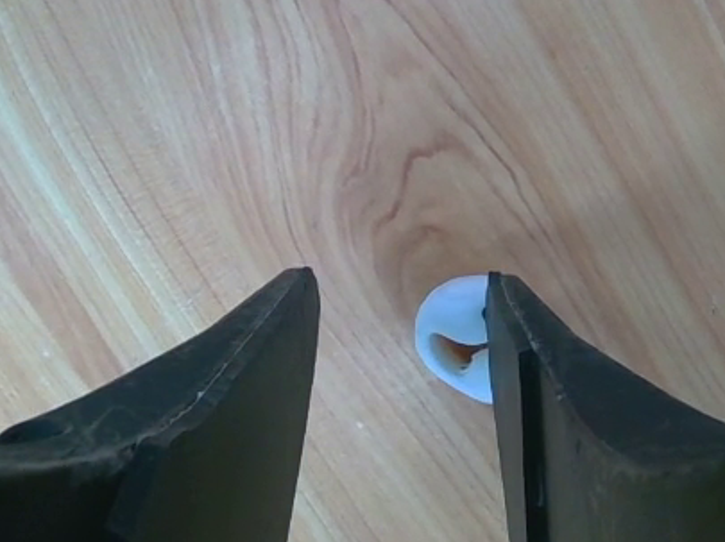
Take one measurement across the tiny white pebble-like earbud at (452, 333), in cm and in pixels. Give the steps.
True size ≈ 2.4 cm
Opposite edges: (451, 282), (454, 387)
Size in the image = √((454 - 451)² + (387 - 282)²) = 105 px
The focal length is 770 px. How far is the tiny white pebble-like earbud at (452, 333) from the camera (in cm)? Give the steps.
Depth = focal length × true size / size in the image = 770 × 2.4 / 105 = 17.6 cm
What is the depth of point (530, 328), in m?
0.108
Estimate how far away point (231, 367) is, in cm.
9.4
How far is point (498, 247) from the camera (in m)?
0.164
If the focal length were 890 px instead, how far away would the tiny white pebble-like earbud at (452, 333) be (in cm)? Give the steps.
Depth = focal length × true size / size in the image = 890 × 2.4 / 105 = 20.3 cm
